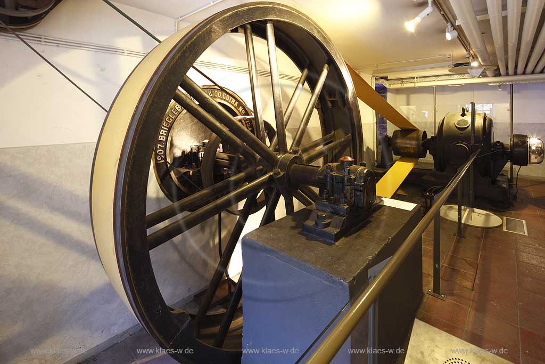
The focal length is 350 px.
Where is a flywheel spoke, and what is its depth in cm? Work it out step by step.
Pixel: (224, 261)
Opposite edges: (196, 331), (262, 177)
Apparent size = √((262 - 196)² + (331 - 177)²) = 168 px
Real size ≈ 95.3 cm
Distance from the camera = focal length × real size / apparent size = 350 × 95.3 / 168 = 198.5 cm
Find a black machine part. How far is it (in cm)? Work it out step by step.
Pixel: (339, 197)
Opposite edges: (327, 243), (348, 157)
Apparent size = √((348 - 327)² + (243 - 157)²) = 89 px
Real size ≈ 42.8 cm
Distance from the camera = focal length × real size / apparent size = 350 × 42.8 / 89 = 168.3 cm
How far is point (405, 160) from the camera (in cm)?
488.3
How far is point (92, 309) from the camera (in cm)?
230.1
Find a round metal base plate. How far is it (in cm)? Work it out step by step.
Pixel: (471, 217)
Opposite edges: (440, 210), (502, 223)
Apparent size = √((502 - 440)² + (223 - 210)²) = 63 px
Real size ≈ 69.9 cm
Distance from the camera = focal length × real size / apparent size = 350 × 69.9 / 63 = 388.3 cm
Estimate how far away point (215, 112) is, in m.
1.684
